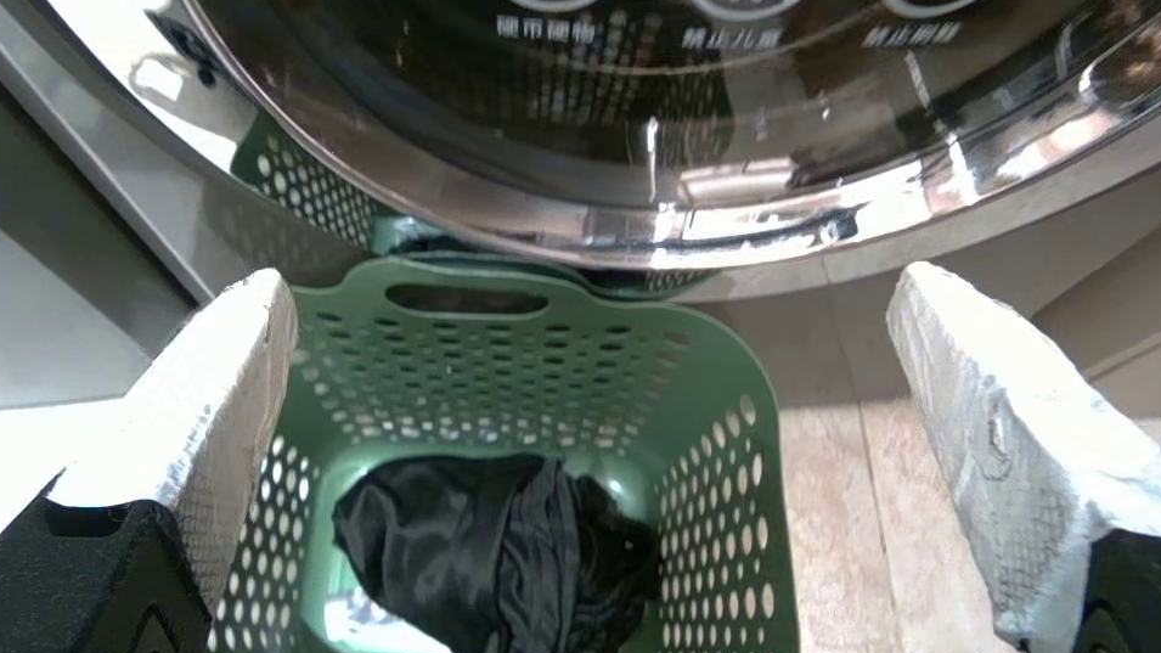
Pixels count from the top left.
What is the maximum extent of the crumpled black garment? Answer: around 254 millimetres
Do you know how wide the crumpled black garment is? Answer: around 177 millimetres
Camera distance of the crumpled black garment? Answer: around 621 millimetres
